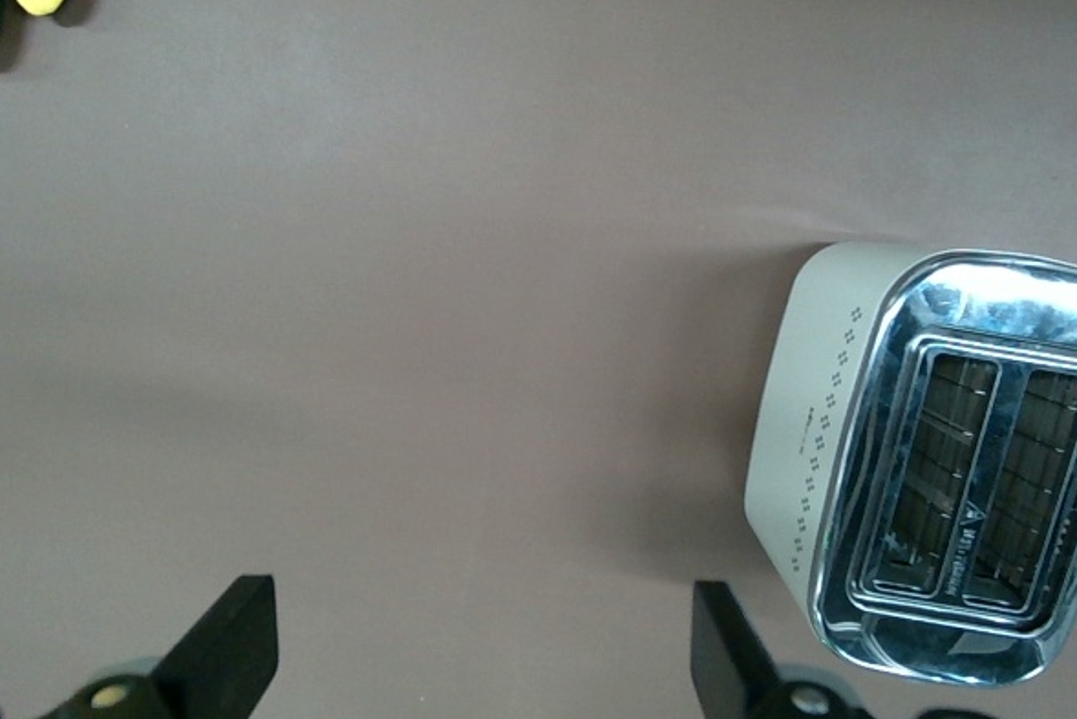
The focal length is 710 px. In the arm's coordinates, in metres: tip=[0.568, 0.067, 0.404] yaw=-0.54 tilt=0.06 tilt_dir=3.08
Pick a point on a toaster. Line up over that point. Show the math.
Toaster: at (931, 491)
Going straight down, the gripper lands at: (543, 341)
Gap right in the picture ≈ 0.235 m
Gap up in the picture ≈ -0.070 m
Picture right, in the arm's axes = (cos(yaw), sin(yaw)) = (cos(-0.54), sin(-0.54)) = (0.858, -0.514)
Picture up, in the arm's axes = (-sin(yaw), cos(yaw)) = (0.514, 0.858)
Move = gap right × picture right + gap up × picture up = 0.235 × (0.858, -0.514) + (-0.070) × (0.514, 0.858) = (0.166, -0.181) m
Goal = tip + move = (0.568, 0.067) + (0.166, -0.181) = (0.734, -0.114) m
Length of the move = √(0.166² + (-0.181)²) = 0.246 m
Lined up before the move (within 0.02 m)? 0.246 ≥ 0.02, so no
